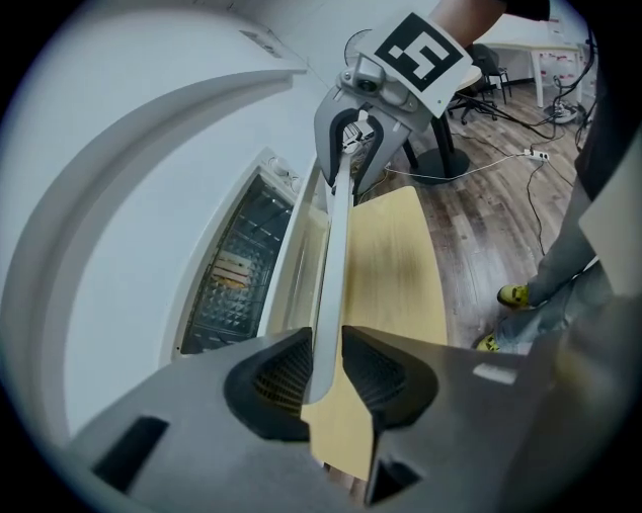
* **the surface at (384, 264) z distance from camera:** 28.5 centimetres
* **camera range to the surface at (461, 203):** 83.2 centimetres
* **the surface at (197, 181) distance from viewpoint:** 47.3 centimetres
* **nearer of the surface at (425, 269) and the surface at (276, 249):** The surface at (425, 269)
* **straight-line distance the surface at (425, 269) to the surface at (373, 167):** 18.6 centimetres
